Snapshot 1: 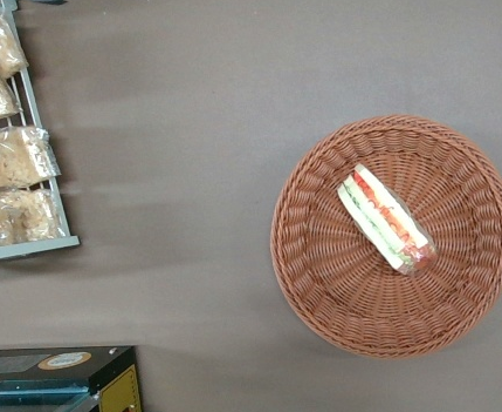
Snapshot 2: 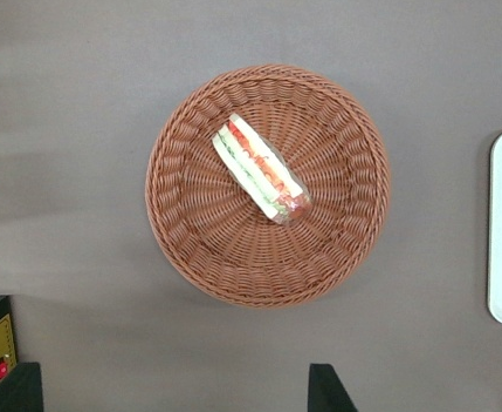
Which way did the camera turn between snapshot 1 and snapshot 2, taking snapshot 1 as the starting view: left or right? right
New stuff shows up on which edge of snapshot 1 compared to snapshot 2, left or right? left
